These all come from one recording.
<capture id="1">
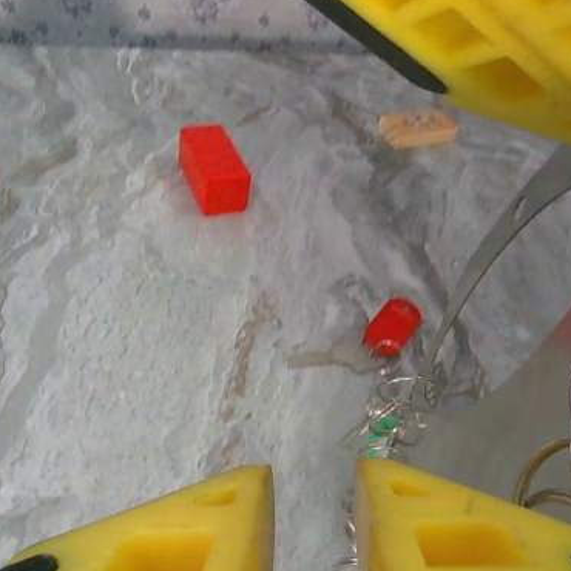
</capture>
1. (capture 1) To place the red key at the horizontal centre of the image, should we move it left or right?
Left.
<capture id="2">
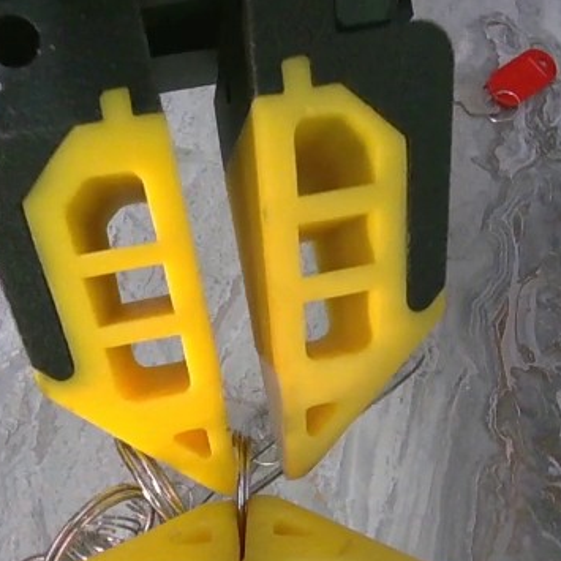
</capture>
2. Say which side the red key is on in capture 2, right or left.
Right.
